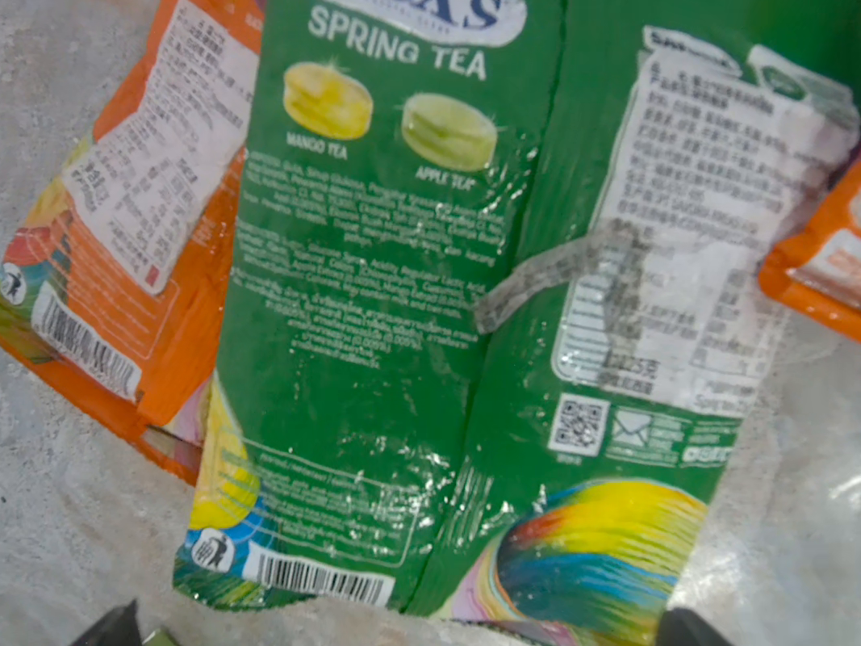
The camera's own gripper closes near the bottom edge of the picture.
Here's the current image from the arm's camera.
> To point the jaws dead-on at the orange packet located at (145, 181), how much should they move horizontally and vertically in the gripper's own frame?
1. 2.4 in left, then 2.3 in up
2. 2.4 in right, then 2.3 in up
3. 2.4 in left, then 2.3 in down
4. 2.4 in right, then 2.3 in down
1. 2.4 in left, then 2.3 in up
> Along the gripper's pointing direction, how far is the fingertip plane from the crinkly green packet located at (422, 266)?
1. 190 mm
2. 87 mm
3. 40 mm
3. 40 mm
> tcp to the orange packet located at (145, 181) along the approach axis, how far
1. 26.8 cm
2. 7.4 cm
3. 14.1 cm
2. 7.4 cm
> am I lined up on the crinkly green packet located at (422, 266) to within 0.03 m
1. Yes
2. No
2. No
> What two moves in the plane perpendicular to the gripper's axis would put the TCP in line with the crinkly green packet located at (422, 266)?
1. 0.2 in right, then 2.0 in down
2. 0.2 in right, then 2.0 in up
2. 0.2 in right, then 2.0 in up
